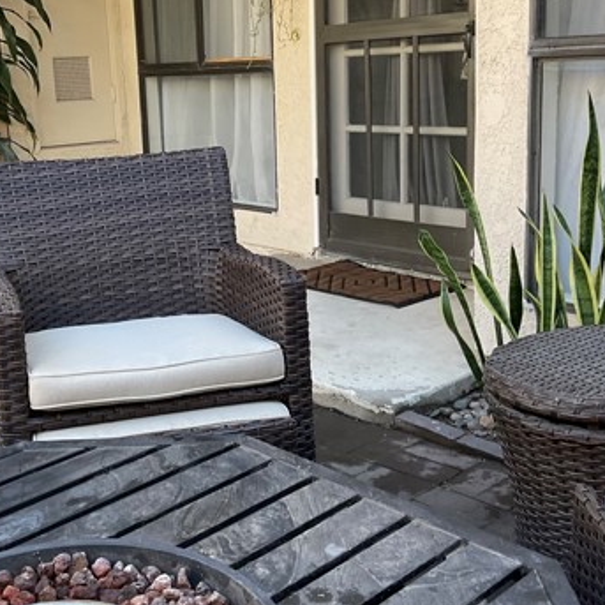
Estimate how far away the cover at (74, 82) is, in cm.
558.8
